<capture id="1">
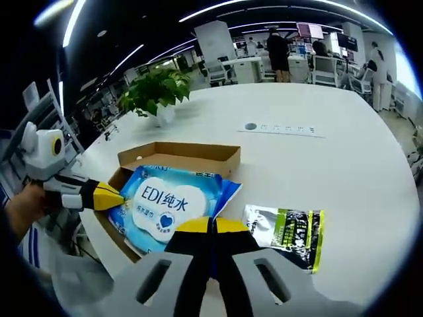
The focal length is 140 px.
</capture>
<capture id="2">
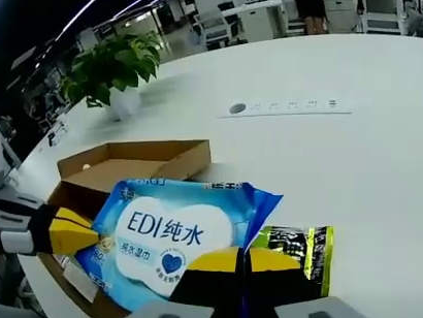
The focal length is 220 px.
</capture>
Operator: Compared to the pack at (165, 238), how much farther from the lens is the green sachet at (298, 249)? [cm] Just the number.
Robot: 7.0
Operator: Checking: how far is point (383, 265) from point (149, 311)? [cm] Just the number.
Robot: 23.2
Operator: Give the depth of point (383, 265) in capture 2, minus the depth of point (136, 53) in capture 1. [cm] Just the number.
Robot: -401.1
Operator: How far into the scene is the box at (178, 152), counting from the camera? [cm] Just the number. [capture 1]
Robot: 41.5
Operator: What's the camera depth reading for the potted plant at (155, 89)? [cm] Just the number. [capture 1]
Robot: 53.8
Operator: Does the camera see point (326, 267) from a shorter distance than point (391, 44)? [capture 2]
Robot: Yes.
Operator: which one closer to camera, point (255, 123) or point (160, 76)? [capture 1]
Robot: point (255, 123)
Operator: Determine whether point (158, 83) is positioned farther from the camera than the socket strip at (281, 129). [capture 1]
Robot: Yes.
